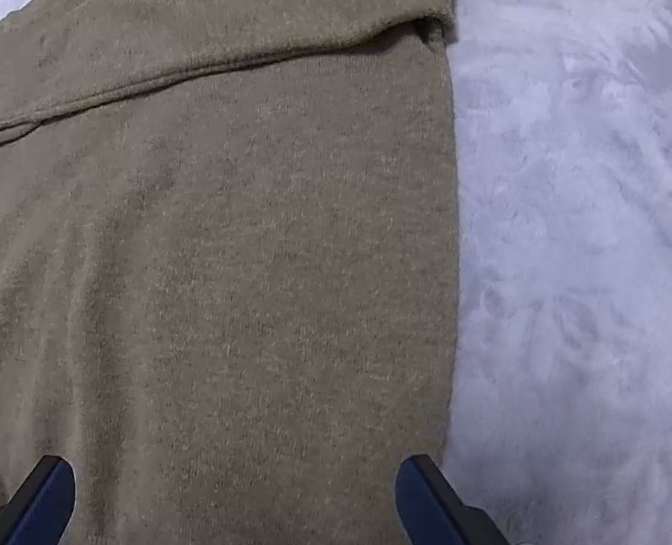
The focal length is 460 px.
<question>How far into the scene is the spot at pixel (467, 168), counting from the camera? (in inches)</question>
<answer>8.3</answer>
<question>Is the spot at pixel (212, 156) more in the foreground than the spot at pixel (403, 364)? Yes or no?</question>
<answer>No.</answer>
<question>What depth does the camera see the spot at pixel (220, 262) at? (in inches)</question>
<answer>8.7</answer>
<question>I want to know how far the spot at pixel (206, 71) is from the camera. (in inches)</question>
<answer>9.8</answer>
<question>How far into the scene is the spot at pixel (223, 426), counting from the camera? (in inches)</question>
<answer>7.9</answer>
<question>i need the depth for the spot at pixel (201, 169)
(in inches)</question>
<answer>9.3</answer>
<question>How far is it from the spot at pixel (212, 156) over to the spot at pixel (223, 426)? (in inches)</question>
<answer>5.6</answer>
